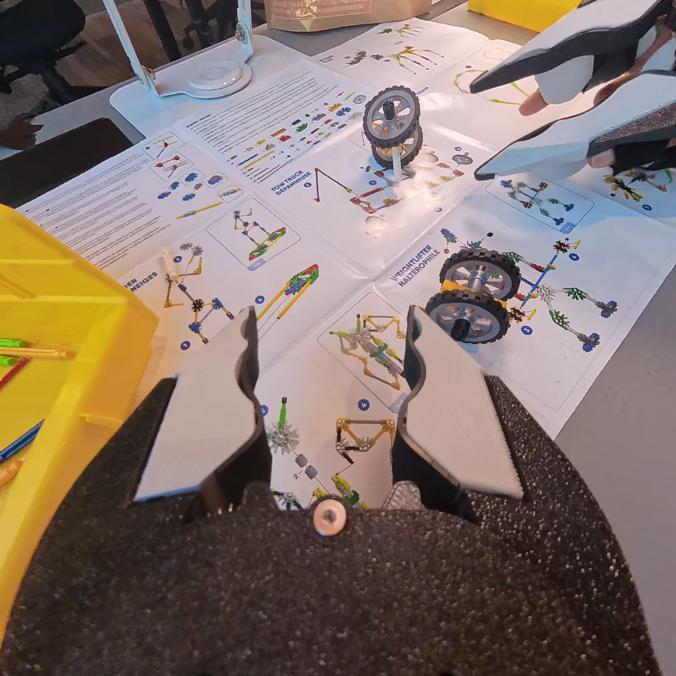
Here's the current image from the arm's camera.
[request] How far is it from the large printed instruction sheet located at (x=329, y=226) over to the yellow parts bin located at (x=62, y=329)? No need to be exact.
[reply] ~8 inches
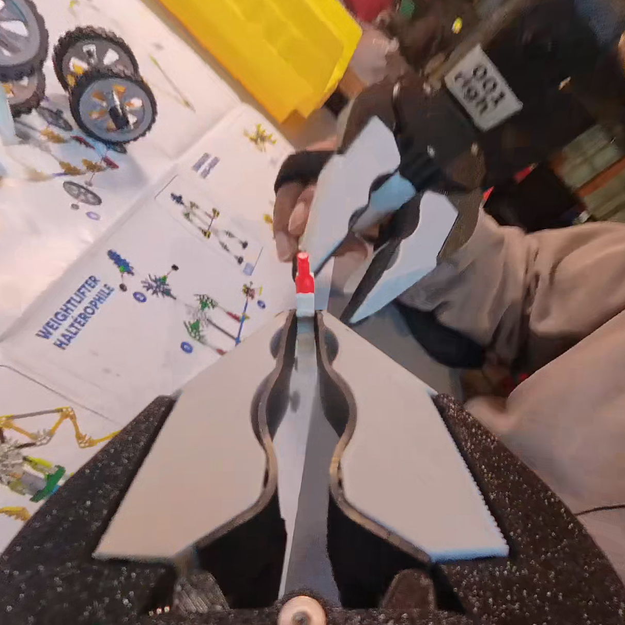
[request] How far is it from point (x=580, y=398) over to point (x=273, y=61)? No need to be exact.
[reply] ~17 inches
